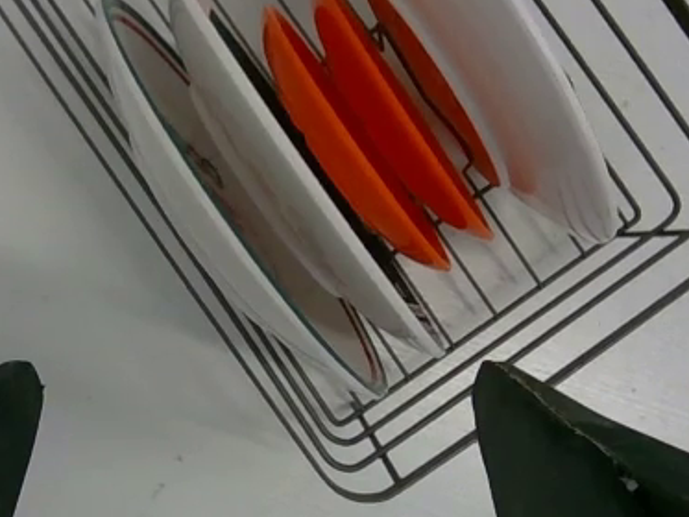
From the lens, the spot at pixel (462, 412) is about 16.3 inches away.
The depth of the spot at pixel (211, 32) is 9.1 inches.
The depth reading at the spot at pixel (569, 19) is 17.6 inches.
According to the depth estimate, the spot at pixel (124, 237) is 15.8 inches from the camera.
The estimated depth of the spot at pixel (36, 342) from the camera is 15.4 inches.
